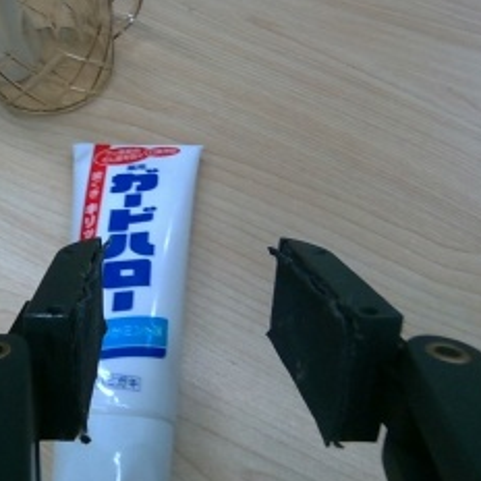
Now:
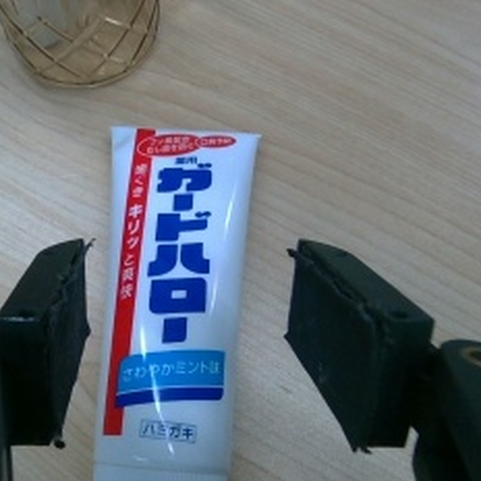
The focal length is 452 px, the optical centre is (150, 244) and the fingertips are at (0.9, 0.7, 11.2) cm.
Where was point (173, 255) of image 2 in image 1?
[123, 242]
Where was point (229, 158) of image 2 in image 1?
[174, 164]
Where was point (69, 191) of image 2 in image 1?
[37, 201]
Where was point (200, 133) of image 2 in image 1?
[149, 146]
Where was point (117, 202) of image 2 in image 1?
[76, 203]
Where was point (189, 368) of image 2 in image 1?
[135, 331]
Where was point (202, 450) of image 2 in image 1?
[146, 397]
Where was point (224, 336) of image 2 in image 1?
[168, 307]
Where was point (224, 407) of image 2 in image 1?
[168, 364]
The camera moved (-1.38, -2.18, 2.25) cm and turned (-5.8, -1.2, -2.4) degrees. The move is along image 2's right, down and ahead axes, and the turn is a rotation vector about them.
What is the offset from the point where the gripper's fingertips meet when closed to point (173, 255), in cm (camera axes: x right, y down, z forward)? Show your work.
Match in image 1: (123, 242)
Lens distortion: small
With the camera's turn undone = (123, 242) rotated by (5.8, 1.2, 2.4) degrees = (133, 195)
Shift in y = 195 - 255 = -60 px
Pixels from centre = 195 - 244 = -49 px
Depth = (focal length * move down - pixels from centre * move ahead) / shift = (452 * (-2.18) - (-49) * 2.25) / (-60) = (-985.36 - (-110.25)) / (-60) = -875.11 / (-60) = 14.6 cm
Right of the camera = (x - centre x) * depth / focal length = (173 - 150) * 14.6 / 452 = 0.7 cm
Down from the camera = (y - centre y) * depth / focal length = (255 - 244) * 14.6 / 452 = 0.4 cm
Offset = (right, down, depth) - fingertips = (0.7, 0.4, 14.6) - (0.9, 0.7, 11.2) = (-0.2, -0.3, 3.4) cm
Between the fingers? no
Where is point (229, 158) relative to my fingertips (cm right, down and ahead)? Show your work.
Match in image 1: (174, 164)
Lens distortion: small
With the camera's turn undone = (174, 164) rotated by (5.8, 1.2, 2.4) degrees = (189, 117)
Shift in y = 117 - 158 = -41 px
Pixels from centre = 117 - 244 = -127 px
Depth = (focal length * move down - pixels from centre * move ahead) / shift = (452 * (-2.18) - (-127) * 2.25) / (-41) = (-985.36 - (-285.75)) / (-41) = -699.61 / (-41) = 17.1 cm
Right of the camera = (x - centre x) * depth / focal length = (229 - 150) * 17.1 / 452 = 3.0 cm
Down from the camera = (y - centre y) * depth / focal length = (158 - 244) * 17.1 / 452 = -3.3 cm
Offset = (right, down, depth) - fingertips = (3.0, -3.3, 17.1) - (0.9, 0.7, 11.2) = (2.1, -4.0, 5.9) cm
Between the fingers? no
